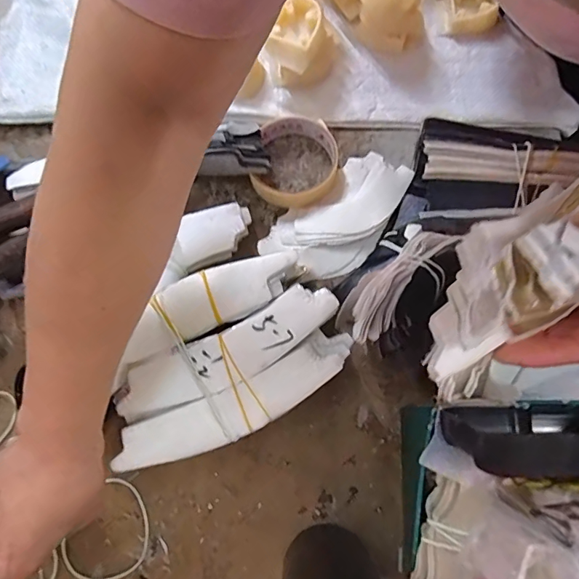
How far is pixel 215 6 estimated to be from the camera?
0.544 feet

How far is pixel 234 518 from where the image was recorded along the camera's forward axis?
0.338 metres

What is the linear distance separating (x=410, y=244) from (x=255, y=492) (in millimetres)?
227

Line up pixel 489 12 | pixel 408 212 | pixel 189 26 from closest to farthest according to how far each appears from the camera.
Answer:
pixel 189 26 < pixel 408 212 < pixel 489 12

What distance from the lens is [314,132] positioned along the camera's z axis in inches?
16.47

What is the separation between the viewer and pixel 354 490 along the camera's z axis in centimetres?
34.2

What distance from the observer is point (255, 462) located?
350 millimetres

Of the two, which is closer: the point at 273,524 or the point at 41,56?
the point at 273,524

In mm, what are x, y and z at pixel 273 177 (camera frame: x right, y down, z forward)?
(-15, -107, 420)

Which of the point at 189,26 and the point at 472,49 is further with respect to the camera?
the point at 472,49

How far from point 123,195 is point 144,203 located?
0.011m

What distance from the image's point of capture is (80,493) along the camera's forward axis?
261mm

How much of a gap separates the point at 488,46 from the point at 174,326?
1.391 ft

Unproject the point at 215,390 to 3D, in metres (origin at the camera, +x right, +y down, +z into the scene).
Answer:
(-0.049, 0.067, 0.291)

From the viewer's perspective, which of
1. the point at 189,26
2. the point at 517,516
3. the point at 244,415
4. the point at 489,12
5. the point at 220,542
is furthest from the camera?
the point at 489,12

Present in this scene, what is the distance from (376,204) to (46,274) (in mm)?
280

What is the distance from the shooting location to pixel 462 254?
0.187 metres

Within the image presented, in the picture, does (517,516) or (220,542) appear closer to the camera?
(517,516)

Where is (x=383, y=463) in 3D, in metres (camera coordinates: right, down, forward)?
(0.074, 0.137, 0.346)

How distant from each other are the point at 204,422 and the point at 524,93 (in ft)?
1.401

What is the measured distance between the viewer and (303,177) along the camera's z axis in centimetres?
42.0

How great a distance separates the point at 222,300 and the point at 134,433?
0.103 meters

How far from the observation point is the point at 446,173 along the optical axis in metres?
0.378
